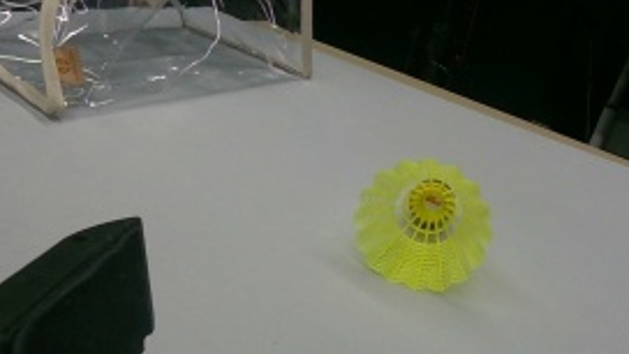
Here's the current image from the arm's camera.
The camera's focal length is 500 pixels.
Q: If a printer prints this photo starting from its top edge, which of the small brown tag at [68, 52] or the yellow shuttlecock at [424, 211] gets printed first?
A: The small brown tag
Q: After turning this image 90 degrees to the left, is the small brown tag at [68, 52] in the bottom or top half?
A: Bottom
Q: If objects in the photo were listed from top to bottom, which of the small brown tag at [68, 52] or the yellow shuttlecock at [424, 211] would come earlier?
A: The small brown tag
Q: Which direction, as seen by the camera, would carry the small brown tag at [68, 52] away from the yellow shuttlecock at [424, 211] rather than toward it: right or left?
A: Left
